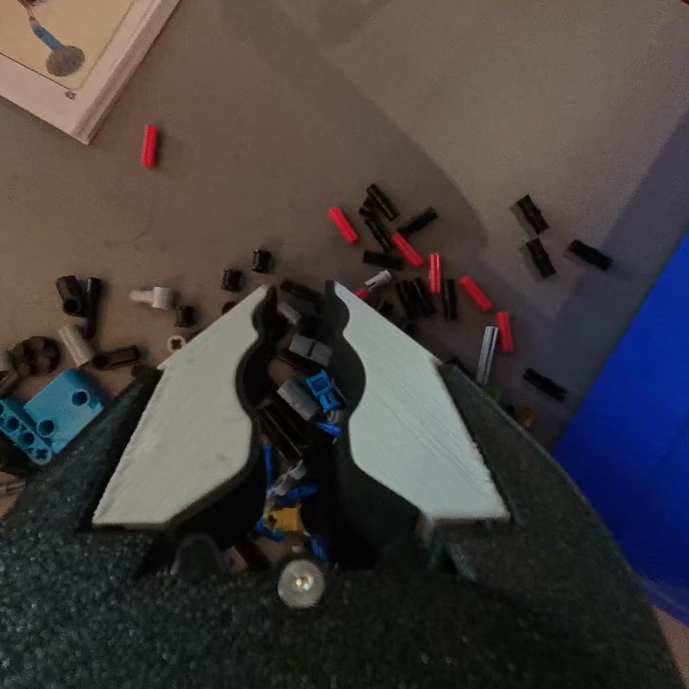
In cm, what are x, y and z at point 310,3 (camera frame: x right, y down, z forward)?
(-1.5, -14.3, 16.0)

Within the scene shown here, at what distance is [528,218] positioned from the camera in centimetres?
16.7

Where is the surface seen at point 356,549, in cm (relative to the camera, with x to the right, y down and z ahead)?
(0.3, 7.6, 15.5)

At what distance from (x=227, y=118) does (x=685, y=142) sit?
0.624 feet

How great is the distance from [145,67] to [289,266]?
0.102 metres

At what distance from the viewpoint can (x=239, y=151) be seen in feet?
0.514

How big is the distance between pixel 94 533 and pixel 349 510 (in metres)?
0.043

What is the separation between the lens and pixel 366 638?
0.049 m

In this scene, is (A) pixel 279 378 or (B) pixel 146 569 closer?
(B) pixel 146 569

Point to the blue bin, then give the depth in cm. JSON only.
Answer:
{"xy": [681, 419], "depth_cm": 12.1}

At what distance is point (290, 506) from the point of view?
0.501ft

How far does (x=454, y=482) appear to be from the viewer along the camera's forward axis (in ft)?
0.235

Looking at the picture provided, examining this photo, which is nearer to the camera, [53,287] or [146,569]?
[146,569]

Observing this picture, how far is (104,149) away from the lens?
0.150 meters

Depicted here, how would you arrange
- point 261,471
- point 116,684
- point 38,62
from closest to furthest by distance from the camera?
1. point 116,684
2. point 261,471
3. point 38,62

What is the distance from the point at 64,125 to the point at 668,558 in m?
0.231

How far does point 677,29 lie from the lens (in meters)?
0.178

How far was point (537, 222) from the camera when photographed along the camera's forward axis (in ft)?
0.543
